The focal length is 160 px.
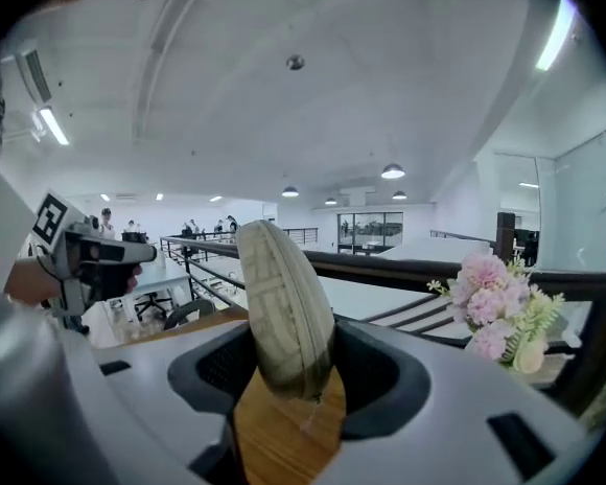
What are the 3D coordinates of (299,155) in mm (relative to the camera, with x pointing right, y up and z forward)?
(-101, 2629, 4409)

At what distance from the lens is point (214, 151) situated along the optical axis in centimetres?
346.5

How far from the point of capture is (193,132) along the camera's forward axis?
2.846m

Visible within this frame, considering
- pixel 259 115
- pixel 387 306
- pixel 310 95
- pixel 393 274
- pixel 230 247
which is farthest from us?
pixel 259 115

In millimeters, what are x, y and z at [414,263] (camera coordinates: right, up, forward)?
(291, -56, 364)

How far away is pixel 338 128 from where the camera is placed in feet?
10.747

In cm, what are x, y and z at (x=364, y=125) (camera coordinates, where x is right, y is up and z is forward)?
(145.3, 274.4, 311.6)

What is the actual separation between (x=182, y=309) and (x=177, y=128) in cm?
406.2

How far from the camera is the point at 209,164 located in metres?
3.544

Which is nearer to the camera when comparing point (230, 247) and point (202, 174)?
point (230, 247)

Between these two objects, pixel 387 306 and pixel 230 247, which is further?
pixel 387 306

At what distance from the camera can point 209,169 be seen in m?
3.602

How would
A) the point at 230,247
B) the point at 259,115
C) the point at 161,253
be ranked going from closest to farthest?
the point at 230,247, the point at 161,253, the point at 259,115

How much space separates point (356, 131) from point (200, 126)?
3.710m

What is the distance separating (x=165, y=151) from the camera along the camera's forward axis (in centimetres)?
270.9

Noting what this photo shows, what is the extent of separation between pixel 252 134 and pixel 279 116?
0.883 meters

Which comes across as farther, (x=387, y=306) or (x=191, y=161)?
(x=191, y=161)

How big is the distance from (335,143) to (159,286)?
4.689 metres

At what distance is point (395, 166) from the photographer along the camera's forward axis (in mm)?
3113

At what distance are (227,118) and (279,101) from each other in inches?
47.19

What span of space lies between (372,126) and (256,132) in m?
2.779

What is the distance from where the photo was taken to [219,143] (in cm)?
345.1

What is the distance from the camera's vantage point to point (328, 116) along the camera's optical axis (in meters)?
2.926
